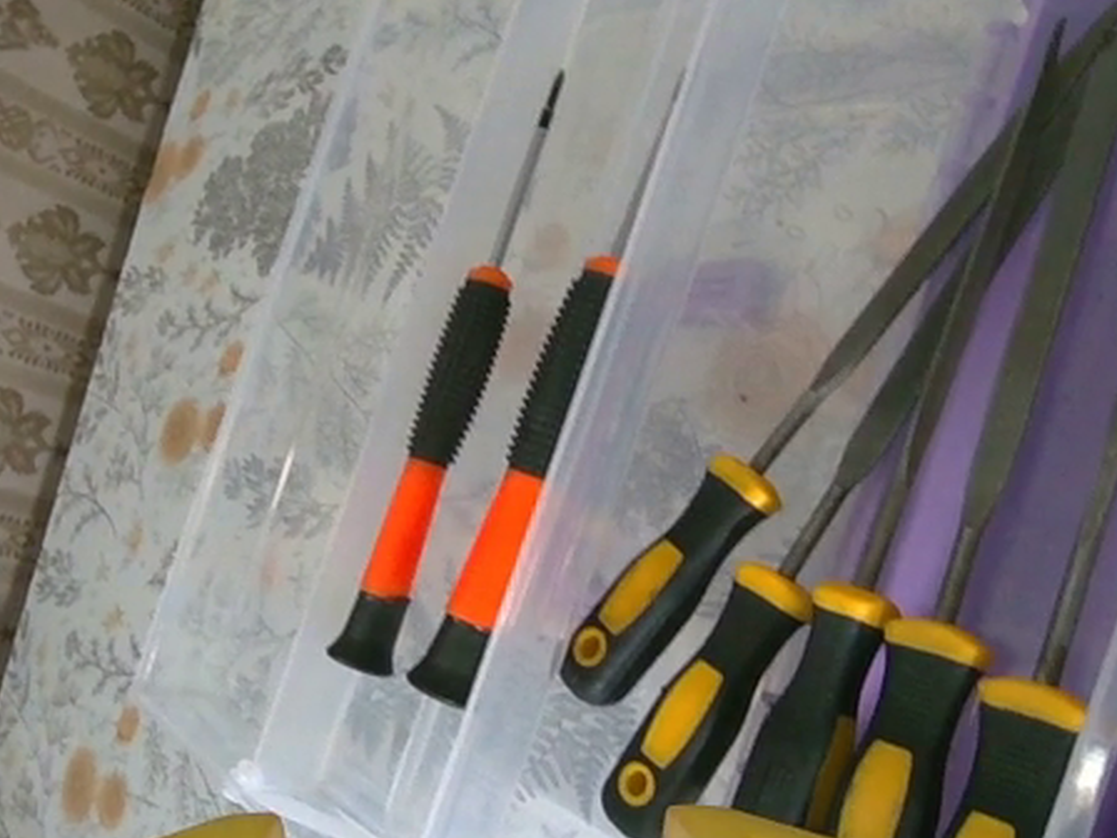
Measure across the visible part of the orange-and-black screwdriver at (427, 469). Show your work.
Actual span: about 12.8 cm
Opposite edges: (356, 670), (545, 141)
Span in the image = sqrt((545 - 356)^2 + (670 - 141)^2) = 562 px
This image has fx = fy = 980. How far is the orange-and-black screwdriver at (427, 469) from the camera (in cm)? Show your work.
Distance from the camera = focal length * actual span / span in the image = 980 * 12.8 / 562 = 22.3 cm
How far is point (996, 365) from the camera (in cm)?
17.7
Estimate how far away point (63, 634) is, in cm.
59.3
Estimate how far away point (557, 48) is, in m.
0.226
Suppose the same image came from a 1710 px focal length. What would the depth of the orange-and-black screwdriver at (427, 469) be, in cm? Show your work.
Distance from the camera = focal length * actual span / span in the image = 1710 * 12.8 / 562 = 38.9 cm
